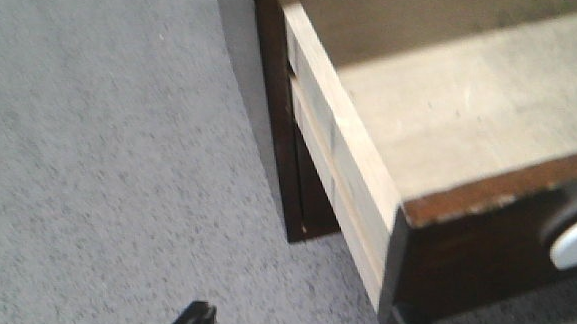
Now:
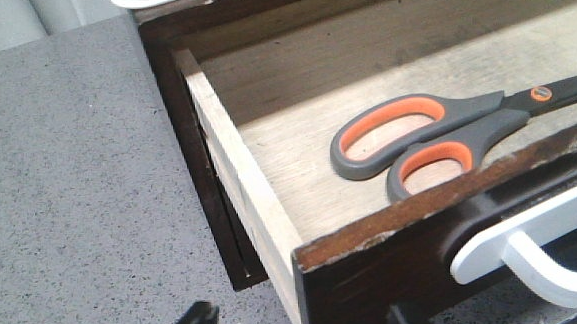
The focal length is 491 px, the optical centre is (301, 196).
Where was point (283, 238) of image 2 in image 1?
[380, 190]
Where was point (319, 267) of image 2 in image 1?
[429, 223]
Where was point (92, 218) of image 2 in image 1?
[153, 149]
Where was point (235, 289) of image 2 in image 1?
[289, 242]
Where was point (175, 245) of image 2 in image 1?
[233, 187]
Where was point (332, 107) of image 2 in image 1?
[424, 64]
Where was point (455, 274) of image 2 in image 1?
[555, 256]
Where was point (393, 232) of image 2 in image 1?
[513, 197]
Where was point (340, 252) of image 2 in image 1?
[453, 211]
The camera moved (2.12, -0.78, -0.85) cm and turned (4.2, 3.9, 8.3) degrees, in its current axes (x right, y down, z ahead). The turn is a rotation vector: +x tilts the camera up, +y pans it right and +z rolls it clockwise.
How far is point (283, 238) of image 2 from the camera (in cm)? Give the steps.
Match in image 1: (380, 190)
Lens distortion: small
Without the rotation = (380, 190) rotated by (-4.2, -3.9, -8.3) degrees = (347, 217)
Parallax in x = 347 - 283 = 64 px
Pixels from centre = 347 - 301 = 46 px
Depth = (focal length * move right - pixels from centre * move ahead) / parallax = (491 * 2.12 - 46 * (-0.85)) / 64 = (1040.92 - (-39.1)) / 64 = 1080.02 / 64 = 16.9 cm
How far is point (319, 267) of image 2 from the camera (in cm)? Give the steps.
Match in image 1: (429, 223)
Lens distortion: small
Without the rotation = (429, 223) rotated by (-4.2, -3.9, -8.3) degrees = (400, 242)
Parallax in x = 400 - 319 = 81 px
Pixels from centre = 400 - 301 = 99 px
Depth = (focal length * move right - pixels from centre * move ahead) / parallax = (491 * 2.12 - 99 * (-0.85)) / 81 = (1040.92 - (-84.15)) / 81 = 1125.07 / 81 = 13.9 cm
